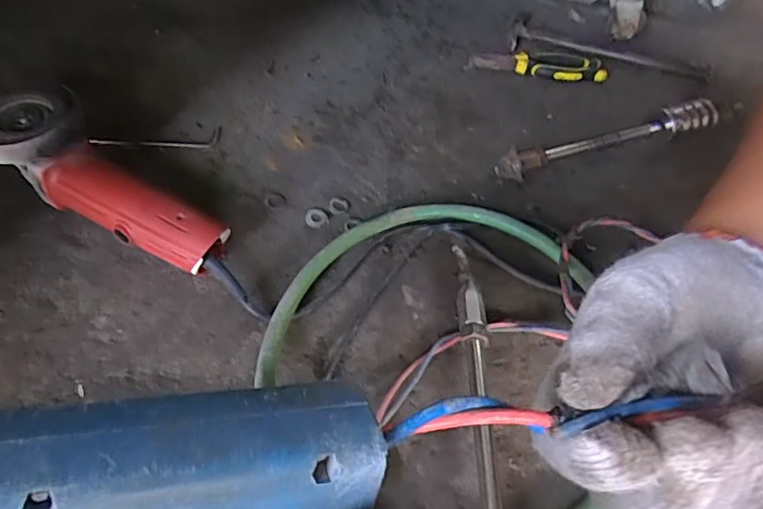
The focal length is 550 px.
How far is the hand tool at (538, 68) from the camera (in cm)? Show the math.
Opposite edges: (468, 62), (609, 71)
Physical size across the view ~ 21.6 cm
Size in pixels = sqrt((609 - 468)**2 + (71 - 62)**2) = 141 px
Depth = focal length * physical size / size in pixels = 550 * 21.6 / 141 = 84.3 cm
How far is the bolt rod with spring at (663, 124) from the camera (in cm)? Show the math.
Opposite edges: (495, 173), (741, 103)
Physical size across the view ~ 33.0 cm
Size in pixels = sqrt((741 - 495)**2 + (173 - 103)**2) = 256 px
Depth = focal length * physical size / size in pixels = 550 * 33.0 / 256 = 70.9 cm
